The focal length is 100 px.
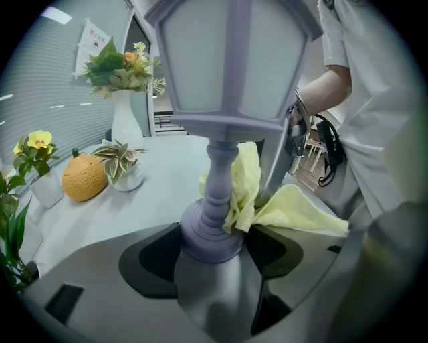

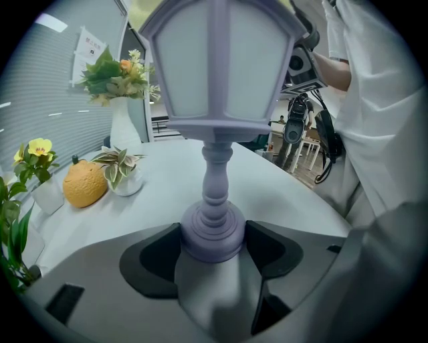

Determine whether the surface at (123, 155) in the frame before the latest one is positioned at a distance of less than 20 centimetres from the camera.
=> yes
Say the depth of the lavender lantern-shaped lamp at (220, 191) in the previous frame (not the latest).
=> 6.2 centimetres from the camera.
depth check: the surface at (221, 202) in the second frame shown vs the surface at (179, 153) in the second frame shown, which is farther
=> The surface at (179, 153) in the second frame shown is further.
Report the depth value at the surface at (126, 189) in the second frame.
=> Roughly 12.9 centimetres.
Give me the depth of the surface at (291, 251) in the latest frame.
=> About 3.7 centimetres from the camera.
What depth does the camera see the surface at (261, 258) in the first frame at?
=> Estimated at 6.0 centimetres.
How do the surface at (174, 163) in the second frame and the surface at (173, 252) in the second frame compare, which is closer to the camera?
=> the surface at (173, 252) in the second frame
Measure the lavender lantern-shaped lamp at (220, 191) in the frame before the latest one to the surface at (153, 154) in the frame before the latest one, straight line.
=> 30.8 centimetres
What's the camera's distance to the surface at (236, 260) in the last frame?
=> I'd say 7.9 centimetres.
